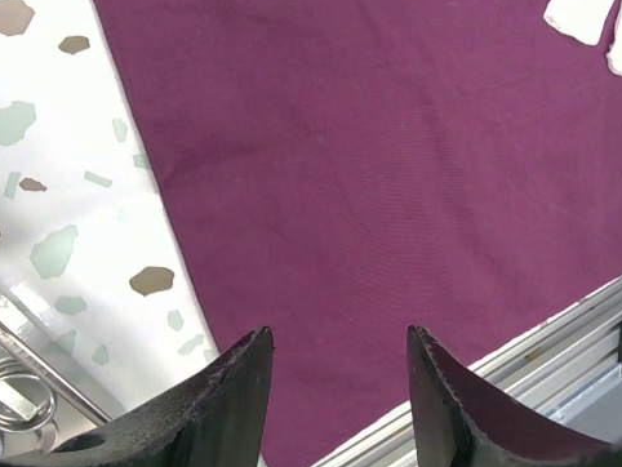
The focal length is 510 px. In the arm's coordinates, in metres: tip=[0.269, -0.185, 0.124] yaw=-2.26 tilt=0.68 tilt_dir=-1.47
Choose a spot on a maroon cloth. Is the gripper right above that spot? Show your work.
Maroon cloth: pixel (383, 150)
Where the gripper would land: (230, 224)
Gap right in the picture ≈ 0.084 m
Gap up in the picture ≈ 0.027 m
Picture right, in the arm's axes = (cos(yaw), sin(yaw)) = (cos(-2.26), sin(-2.26)) = (-0.636, -0.772)
Picture up, in the arm's axes = (-sin(yaw), cos(yaw)) = (0.772, -0.636)
Move = gap right * picture right + gap up * picture up = 0.084 * (-0.636, -0.772) + 0.027 * (0.772, -0.636) = (-0.033, -0.082) m
New position = tip + move = (0.269, -0.185) + (-0.033, -0.082) = (0.236, -0.267) m
Distance to move = sqrt((-0.033)^2 + (-0.082)^2) = 0.088 m
Lined up (within 0.02 m)? 0.088 >= 0.02, so no
